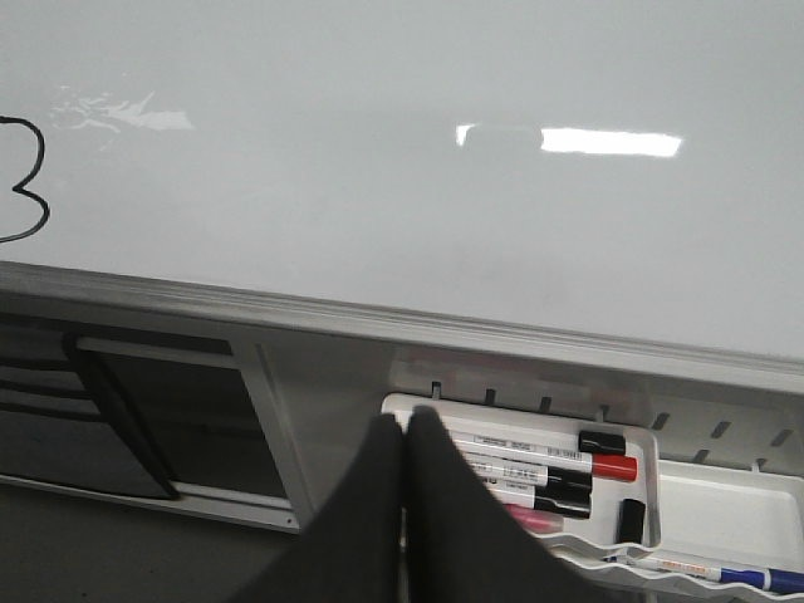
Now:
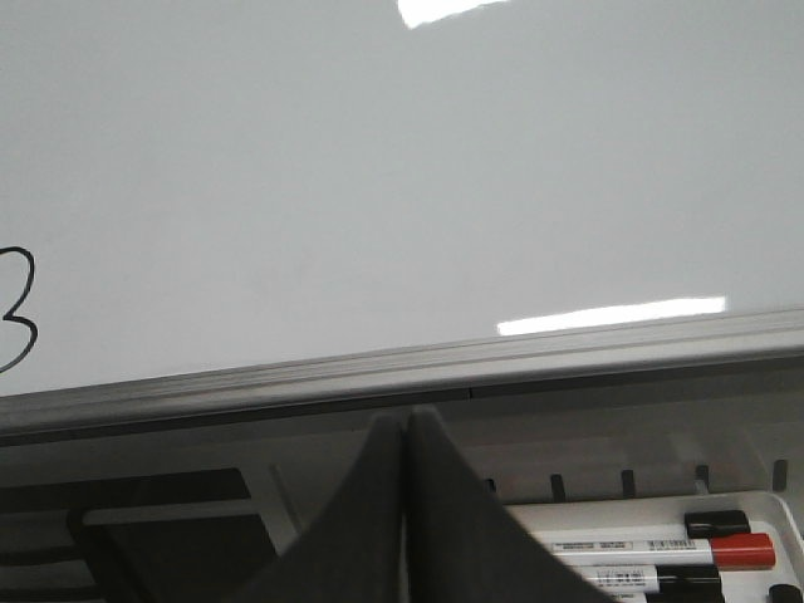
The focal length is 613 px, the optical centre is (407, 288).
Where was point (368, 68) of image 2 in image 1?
[411, 32]
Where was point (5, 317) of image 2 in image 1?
[14, 188]
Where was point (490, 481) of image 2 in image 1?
[438, 384]
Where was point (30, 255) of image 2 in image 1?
[40, 133]
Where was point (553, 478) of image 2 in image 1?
[488, 390]
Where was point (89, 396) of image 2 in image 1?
[103, 282]
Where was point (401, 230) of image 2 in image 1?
[412, 205]
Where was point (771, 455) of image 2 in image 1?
[660, 408]
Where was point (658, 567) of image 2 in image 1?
[550, 468]
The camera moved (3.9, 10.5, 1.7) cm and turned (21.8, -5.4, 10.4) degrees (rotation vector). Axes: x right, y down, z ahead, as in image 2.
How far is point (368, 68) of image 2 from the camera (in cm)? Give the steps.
Same point in image 1: (411, 32)
Lens distortion: small
Corrected for the turn = (411, 32) rotated by (-21.8, 5.4, -10.4) degrees = (444, 276)
Shift in y = 276 - 68 = 208 px
Pixels from centre = 276 - 288 = -12 px
Depth = (focal length · move down - pixels from centre · move ahead) / shift = (613 · 10.5 - (-12) · 1.7) / 208 = (6436.5 - (-20.4)) / 208 = 6456.9 / 208 = 31.0 cm
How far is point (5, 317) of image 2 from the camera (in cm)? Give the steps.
Same point in image 1: (14, 188)
Lens distortion: small
Corrected for the turn = (14, 188) rotated by (-21.8, 5.4, -10.4) degrees = (90, 489)
Shift in y = 489 - 317 = 172 px
Pixels from centre = 489 - 288 = 201 px
Depth = (focal length · move down - pixels from centre · move ahead) / shift = (613 · 10.5 - 201 · 1.7) / 172 = (6436.5 - 341.7) / 172 = 6094.8 / 172 = 35.4 cm
